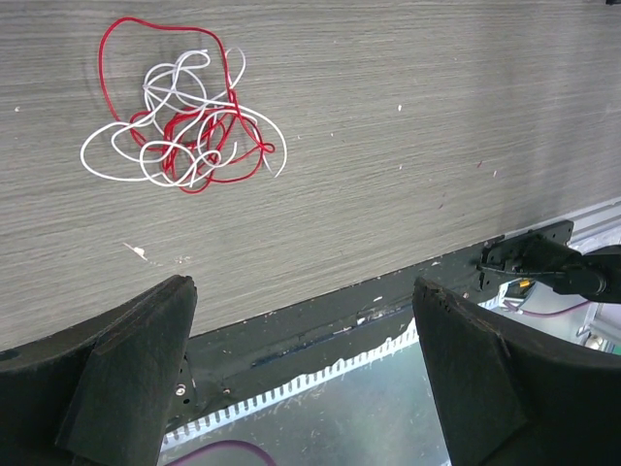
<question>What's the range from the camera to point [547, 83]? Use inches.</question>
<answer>Around 18.4in.</answer>
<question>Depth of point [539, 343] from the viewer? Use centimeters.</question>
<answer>It's roughly 8.0cm from the lens.</answer>
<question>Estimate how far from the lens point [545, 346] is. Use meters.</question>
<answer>Around 0.077m.</answer>
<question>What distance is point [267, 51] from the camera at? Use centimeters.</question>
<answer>It's roughly 30.1cm from the lens.</answer>
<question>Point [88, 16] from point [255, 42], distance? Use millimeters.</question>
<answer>Roughly 113mm.</answer>
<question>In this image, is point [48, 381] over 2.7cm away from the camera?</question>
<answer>Yes</answer>
